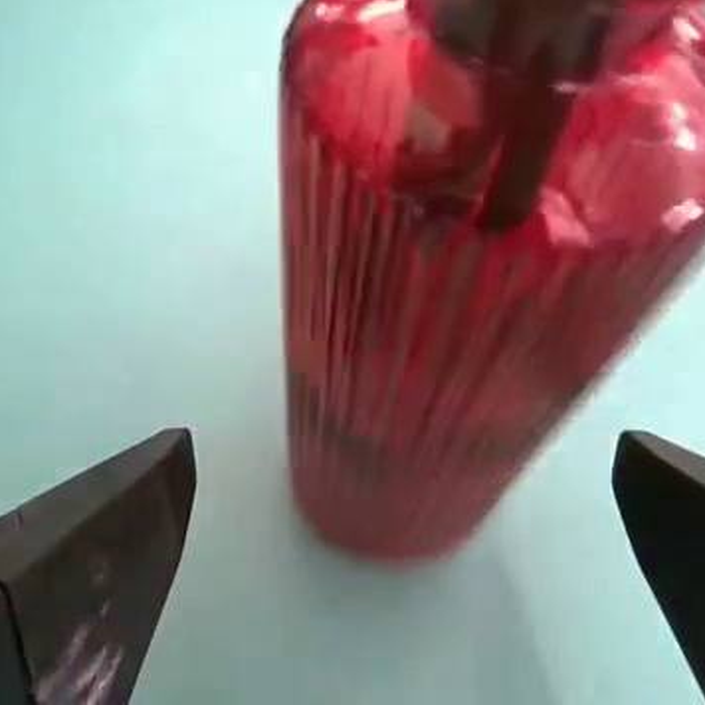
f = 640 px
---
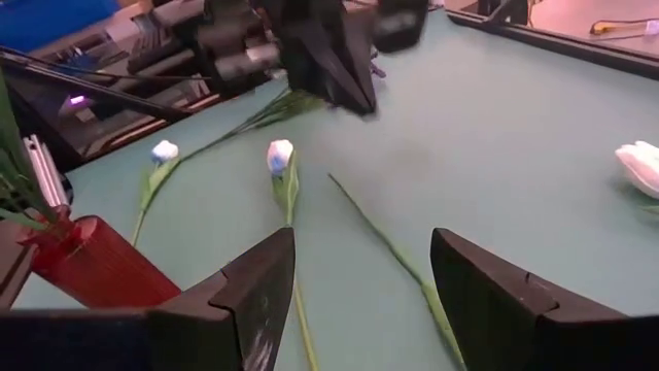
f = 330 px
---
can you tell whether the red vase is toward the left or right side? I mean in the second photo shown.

Left

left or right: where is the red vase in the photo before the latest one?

Right

